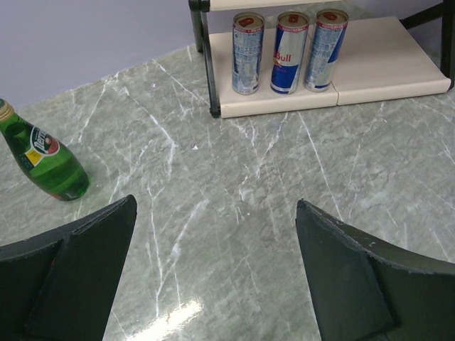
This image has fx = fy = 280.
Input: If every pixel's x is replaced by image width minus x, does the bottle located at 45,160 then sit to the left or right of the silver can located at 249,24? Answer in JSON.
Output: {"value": "right"}
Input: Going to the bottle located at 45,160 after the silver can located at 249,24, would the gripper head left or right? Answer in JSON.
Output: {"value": "left"}
